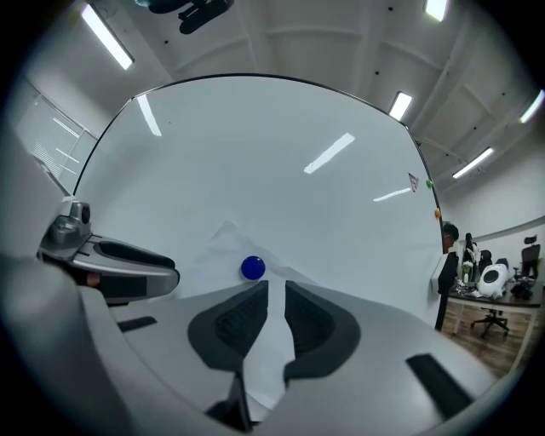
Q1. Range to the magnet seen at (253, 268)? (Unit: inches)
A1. Estimated at 6.0in.

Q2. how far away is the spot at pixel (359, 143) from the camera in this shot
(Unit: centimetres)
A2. Roughly 24.4cm from the viewpoint.

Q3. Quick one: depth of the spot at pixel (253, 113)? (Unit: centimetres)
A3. Somewhere near 24.0cm.

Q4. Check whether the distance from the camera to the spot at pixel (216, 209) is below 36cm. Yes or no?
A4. yes

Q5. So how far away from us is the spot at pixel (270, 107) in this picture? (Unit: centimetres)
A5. I'd estimate 24.9cm.

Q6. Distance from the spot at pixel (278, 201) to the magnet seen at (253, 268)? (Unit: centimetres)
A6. Looks like 10.2cm.

